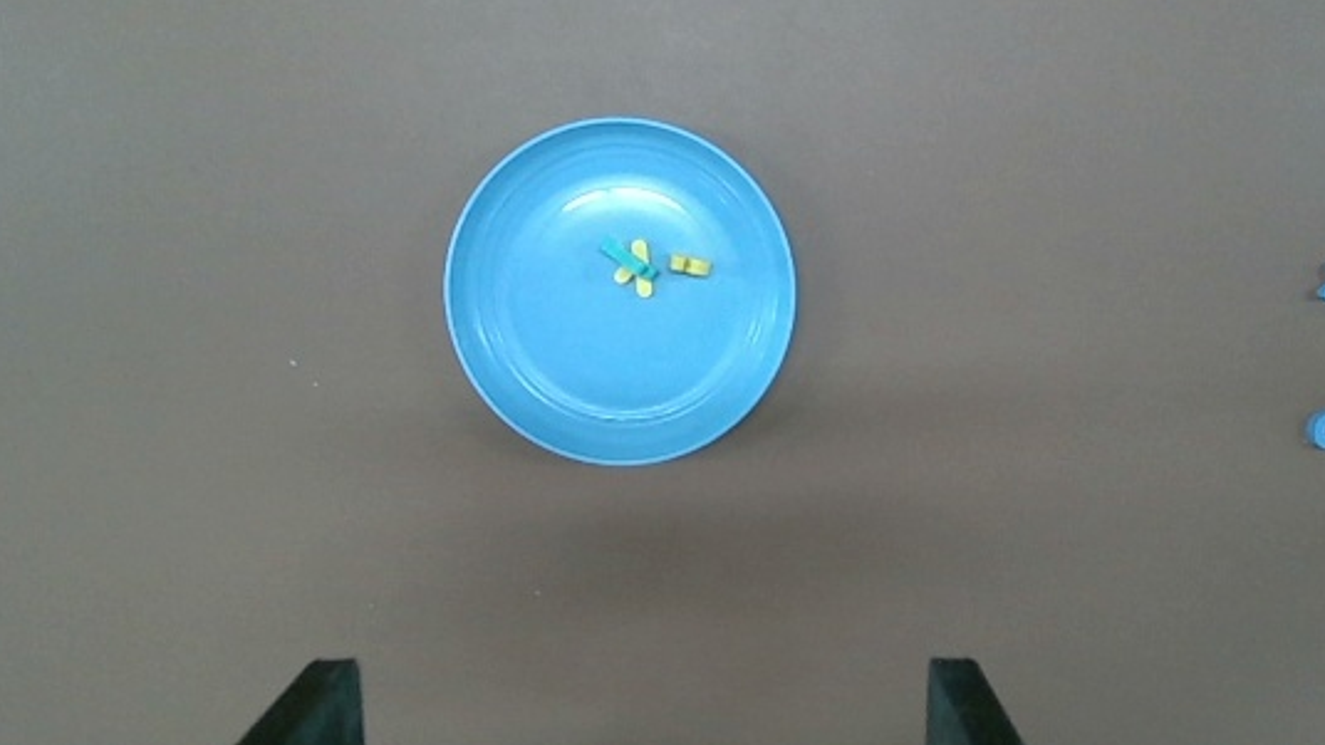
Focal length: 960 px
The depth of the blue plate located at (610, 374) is 56.3 cm.
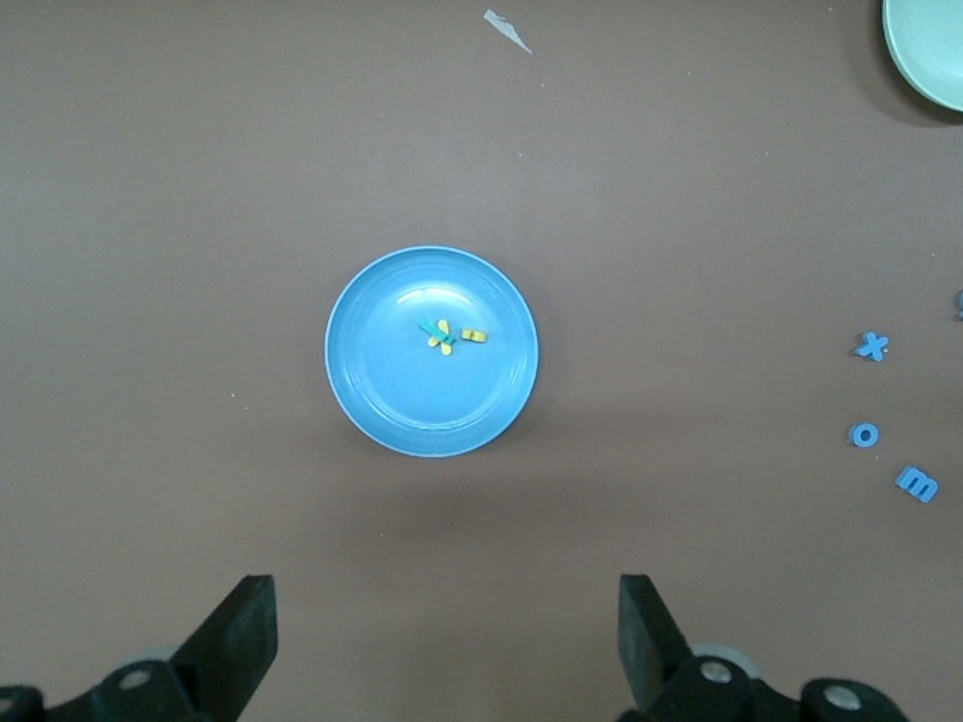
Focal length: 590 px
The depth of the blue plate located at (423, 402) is 56.3 cm.
